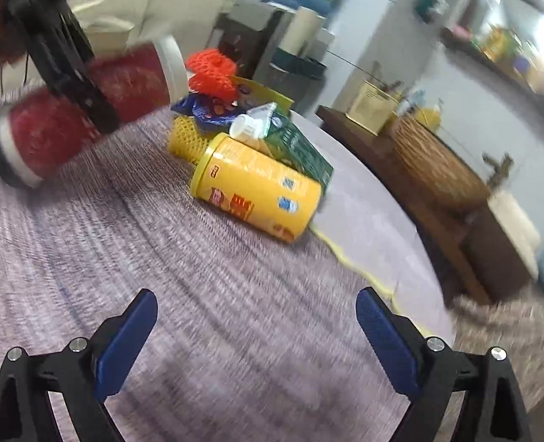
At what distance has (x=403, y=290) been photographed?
0.287 m

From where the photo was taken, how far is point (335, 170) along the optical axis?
0.428m

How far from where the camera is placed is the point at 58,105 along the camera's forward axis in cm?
12.2

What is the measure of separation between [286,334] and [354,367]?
0.073m

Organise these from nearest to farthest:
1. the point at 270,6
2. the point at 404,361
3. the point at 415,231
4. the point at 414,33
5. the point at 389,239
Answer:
the point at 404,361 < the point at 389,239 < the point at 415,231 < the point at 270,6 < the point at 414,33

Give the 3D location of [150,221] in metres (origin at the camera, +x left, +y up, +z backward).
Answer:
(0.104, 0.000, -0.206)

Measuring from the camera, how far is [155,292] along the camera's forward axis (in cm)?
16.8

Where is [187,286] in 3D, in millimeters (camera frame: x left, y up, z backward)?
(64, -50, -184)

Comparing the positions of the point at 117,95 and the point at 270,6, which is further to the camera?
the point at 270,6

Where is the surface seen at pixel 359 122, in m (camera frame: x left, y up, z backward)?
(-0.313, 0.343, -0.832)

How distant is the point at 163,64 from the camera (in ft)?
0.511

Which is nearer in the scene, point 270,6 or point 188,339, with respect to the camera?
point 188,339

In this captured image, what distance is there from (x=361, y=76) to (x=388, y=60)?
0.140 meters

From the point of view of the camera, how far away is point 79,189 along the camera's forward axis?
0.620 feet

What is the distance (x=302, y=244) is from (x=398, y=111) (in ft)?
3.117

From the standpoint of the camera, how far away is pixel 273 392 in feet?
0.508

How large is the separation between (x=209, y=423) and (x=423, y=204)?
620 millimetres

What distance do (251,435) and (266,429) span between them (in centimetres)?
1.2

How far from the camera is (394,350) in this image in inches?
2.99

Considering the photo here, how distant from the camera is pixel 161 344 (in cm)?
14.6

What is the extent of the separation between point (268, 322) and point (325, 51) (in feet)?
3.140

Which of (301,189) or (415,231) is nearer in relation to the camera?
(301,189)

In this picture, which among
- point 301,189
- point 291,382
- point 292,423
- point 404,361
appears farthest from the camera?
point 301,189
